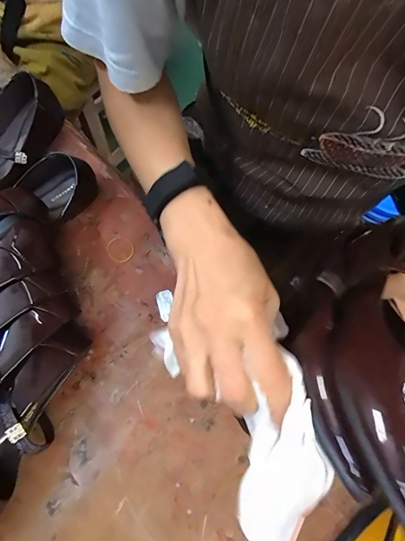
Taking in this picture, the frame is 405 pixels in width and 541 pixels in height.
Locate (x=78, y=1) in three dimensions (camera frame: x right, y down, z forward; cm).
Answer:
(-9.5, -20.0, 25.5)

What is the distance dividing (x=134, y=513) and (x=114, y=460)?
0.056 metres

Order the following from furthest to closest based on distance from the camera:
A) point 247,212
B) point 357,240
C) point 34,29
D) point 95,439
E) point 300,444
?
point 34,29 → point 247,212 → point 95,439 → point 357,240 → point 300,444

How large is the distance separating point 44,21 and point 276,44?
63.5 centimetres

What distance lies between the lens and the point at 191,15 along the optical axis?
26.0 cm

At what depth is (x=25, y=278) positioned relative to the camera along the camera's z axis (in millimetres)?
314

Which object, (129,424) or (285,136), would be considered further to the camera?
(129,424)

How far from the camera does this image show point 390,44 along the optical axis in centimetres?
19.1

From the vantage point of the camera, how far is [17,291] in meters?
0.313

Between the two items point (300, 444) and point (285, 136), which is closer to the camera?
point (300, 444)

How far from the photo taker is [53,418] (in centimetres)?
34.5

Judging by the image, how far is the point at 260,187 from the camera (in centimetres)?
38.9

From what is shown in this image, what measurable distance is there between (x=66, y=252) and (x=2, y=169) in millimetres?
161

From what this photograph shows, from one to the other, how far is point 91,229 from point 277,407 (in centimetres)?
33.5

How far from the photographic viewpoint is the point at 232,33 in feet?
0.704

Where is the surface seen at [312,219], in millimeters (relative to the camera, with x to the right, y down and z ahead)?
(130, -58, 410)

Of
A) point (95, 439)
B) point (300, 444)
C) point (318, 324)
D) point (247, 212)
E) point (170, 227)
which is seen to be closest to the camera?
point (300, 444)

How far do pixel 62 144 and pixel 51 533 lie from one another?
490 millimetres

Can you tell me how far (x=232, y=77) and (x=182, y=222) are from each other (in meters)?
0.106

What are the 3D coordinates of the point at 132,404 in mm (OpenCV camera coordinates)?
(-81, 154, 354)

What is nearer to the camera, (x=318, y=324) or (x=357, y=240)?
(x=318, y=324)

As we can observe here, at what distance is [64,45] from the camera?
0.606m

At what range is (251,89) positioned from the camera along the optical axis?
241mm
